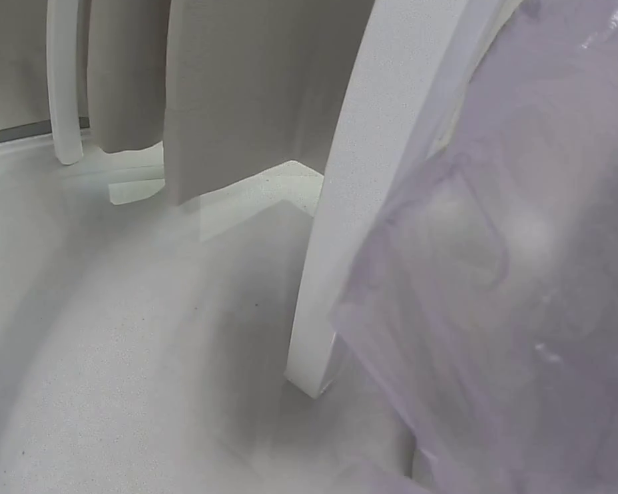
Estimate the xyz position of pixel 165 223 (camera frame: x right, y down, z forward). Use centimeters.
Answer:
(-12.8, -2.4, 31.5)

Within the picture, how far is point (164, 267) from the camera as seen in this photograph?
10.73 inches

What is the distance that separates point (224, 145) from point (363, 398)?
0.23m

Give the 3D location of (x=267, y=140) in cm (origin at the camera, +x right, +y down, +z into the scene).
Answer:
(-4.2, -10.4, 34.7)

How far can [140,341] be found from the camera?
0.22m

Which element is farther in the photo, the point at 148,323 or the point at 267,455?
the point at 148,323

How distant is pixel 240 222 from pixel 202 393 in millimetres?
174

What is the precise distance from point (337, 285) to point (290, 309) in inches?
4.61

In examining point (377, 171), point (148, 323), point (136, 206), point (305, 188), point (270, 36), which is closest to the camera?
point (377, 171)

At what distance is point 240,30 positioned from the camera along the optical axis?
248 mm

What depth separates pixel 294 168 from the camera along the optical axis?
0.41m

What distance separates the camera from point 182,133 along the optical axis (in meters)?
0.26

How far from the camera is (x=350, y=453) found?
0.584 ft

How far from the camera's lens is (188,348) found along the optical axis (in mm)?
219

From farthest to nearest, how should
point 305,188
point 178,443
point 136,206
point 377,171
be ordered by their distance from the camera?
point 305,188 → point 136,206 → point 178,443 → point 377,171

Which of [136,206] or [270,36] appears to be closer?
[270,36]

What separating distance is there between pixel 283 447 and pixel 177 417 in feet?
0.21

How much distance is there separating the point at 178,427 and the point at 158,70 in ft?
1.03

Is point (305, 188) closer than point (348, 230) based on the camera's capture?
No

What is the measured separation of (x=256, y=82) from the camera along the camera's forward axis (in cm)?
29.1

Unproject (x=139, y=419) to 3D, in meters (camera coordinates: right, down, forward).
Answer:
(-0.101, 0.090, 0.176)

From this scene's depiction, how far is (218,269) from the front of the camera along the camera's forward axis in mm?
281

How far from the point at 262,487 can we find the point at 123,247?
0.708 ft
